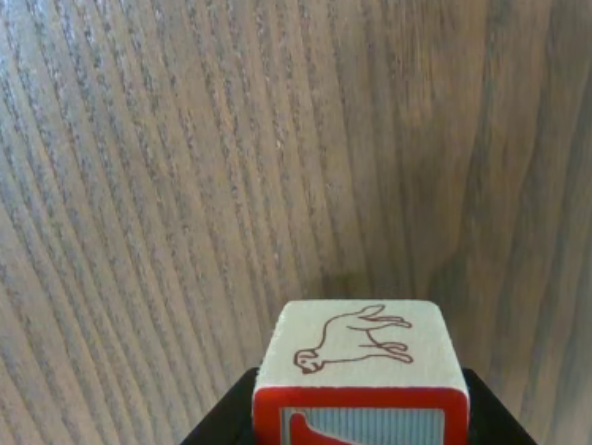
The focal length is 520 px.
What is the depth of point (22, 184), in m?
0.090
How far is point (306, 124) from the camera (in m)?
0.101
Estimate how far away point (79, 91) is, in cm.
8.7
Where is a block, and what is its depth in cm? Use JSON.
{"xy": [360, 393], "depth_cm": 7.0}
